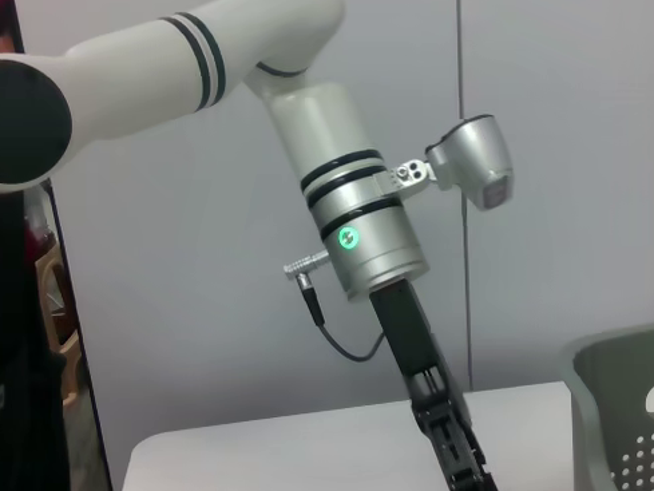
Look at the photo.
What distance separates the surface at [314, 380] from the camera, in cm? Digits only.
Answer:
84.2
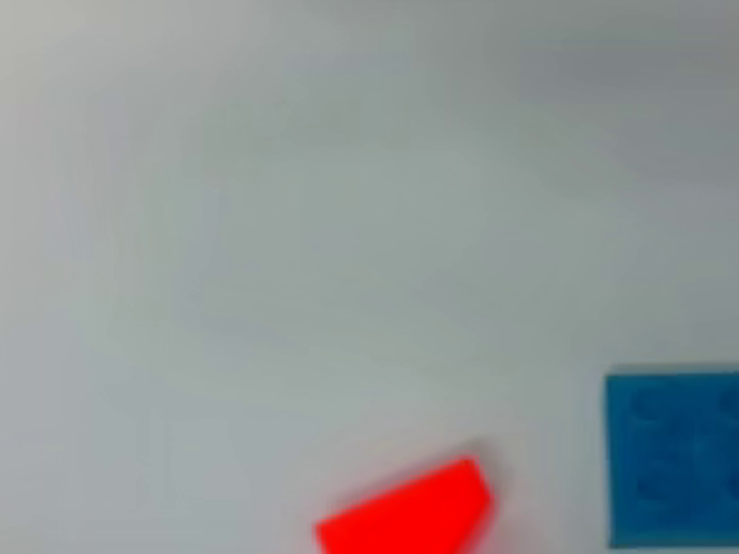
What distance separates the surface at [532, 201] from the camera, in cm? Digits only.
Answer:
29.9
